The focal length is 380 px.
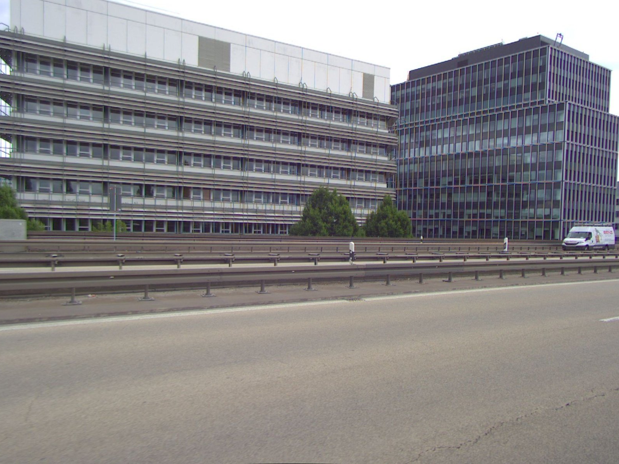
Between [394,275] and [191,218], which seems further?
[191,218]

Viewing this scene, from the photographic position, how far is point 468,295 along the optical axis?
384 inches

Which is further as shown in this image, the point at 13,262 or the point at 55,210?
the point at 55,210

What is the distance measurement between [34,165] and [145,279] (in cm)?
4445

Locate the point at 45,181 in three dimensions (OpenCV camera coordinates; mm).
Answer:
(-32782, -6063, 46149)

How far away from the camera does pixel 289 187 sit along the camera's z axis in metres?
54.1

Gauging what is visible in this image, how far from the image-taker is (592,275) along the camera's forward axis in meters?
15.2

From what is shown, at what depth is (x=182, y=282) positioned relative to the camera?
348 inches

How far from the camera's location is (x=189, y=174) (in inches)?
1880

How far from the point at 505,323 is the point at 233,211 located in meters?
47.4

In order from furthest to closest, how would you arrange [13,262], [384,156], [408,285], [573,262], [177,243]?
[384,156]
[177,243]
[573,262]
[408,285]
[13,262]

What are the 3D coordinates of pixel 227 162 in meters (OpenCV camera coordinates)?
(-11.15, -9.06, 51.39)

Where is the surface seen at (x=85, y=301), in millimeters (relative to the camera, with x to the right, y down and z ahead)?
(-4375, 1305, 7270)

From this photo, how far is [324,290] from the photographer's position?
30.4 feet

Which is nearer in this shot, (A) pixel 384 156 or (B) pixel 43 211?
(B) pixel 43 211

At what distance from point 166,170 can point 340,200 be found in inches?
905

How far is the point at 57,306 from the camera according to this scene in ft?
22.3

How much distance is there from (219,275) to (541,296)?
7.98 metres

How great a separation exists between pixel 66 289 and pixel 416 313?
265 inches

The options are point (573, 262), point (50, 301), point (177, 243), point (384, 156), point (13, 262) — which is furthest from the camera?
point (384, 156)

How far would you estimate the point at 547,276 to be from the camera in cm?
1391

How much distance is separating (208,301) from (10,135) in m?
46.3

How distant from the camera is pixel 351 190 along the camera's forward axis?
58.4m
